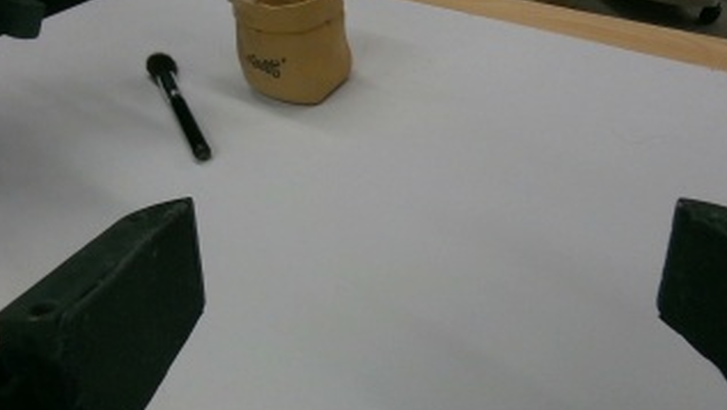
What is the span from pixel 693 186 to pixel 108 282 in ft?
0.981

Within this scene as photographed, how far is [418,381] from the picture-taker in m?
0.210

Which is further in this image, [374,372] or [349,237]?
[349,237]

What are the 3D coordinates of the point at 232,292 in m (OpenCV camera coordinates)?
(-0.065, 0.044, 0.255)

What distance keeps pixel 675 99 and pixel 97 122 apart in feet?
1.370

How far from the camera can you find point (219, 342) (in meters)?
0.235

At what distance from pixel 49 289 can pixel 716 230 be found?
0.096 metres

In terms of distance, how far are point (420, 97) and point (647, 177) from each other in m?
0.160

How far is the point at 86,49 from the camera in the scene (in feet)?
1.568

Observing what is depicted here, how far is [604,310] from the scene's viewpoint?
0.732ft

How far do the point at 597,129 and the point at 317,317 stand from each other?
0.704 ft

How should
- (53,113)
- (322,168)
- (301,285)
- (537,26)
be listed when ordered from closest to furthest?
(301,285) → (322,168) → (53,113) → (537,26)

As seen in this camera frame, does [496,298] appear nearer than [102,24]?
Yes

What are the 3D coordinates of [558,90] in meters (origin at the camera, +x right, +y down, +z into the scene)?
(0.141, -0.083, 0.350)

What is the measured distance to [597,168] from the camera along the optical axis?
0.289 m

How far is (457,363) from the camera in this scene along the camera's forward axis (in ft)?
0.702

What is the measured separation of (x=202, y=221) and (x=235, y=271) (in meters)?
0.047

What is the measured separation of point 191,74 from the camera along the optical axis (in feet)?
1.378

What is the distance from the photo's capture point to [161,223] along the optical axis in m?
0.079

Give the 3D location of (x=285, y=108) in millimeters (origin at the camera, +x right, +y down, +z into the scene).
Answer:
(-57, -71, 368)

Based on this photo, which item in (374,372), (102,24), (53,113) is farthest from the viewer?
(102,24)

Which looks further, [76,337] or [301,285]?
[301,285]

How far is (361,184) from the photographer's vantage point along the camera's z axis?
0.301m
